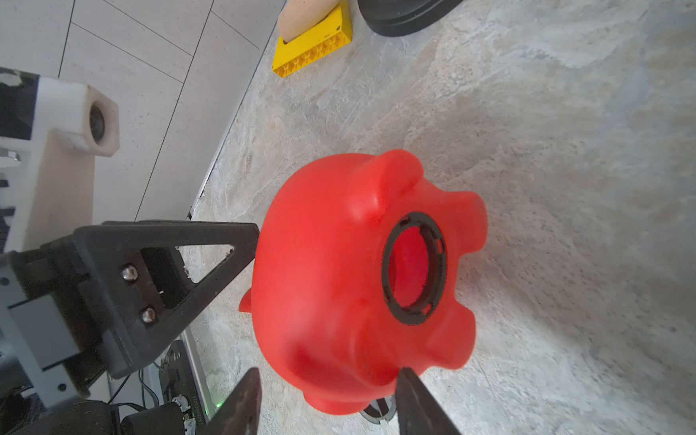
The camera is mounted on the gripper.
From where this photo was taken, how far away is the surface at column 402, row 418? Measure in centimetres. Digits only.
Answer: 8.6
Depth of the surface at column 280, row 91 from the viewer? Measure in centimetres. Digits only.
Answer: 31.4
Length of the straight line joining the surface at column 476, row 122 and the surface at column 42, row 149? Measure in centimetres. Digits only.
Answer: 24.0
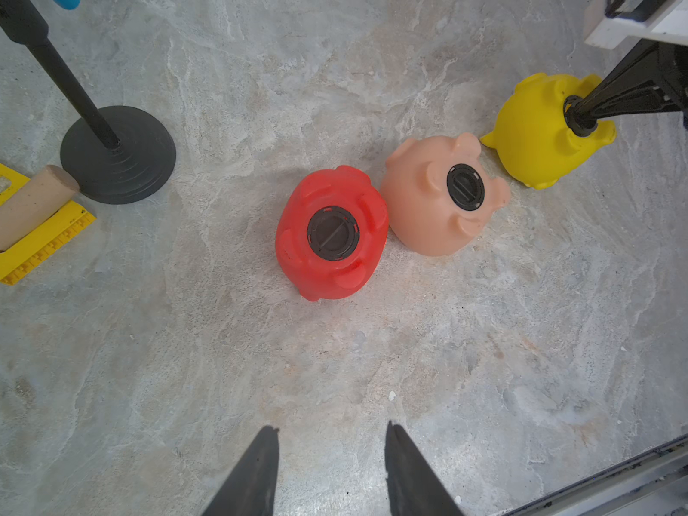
From where this photo was taken, how far away is the surface at column 303, row 75? Measure in centimetres. Digits only.
Answer: 40.1
Depth of the surface at column 518, row 230 from the viewer? Measure in centimetres. Digits only.
Answer: 38.4
Length of the straight line joining the surface at column 518, row 230 and the surface at column 89, row 281? Measure in centimetres. Digits only.
Answer: 49.4
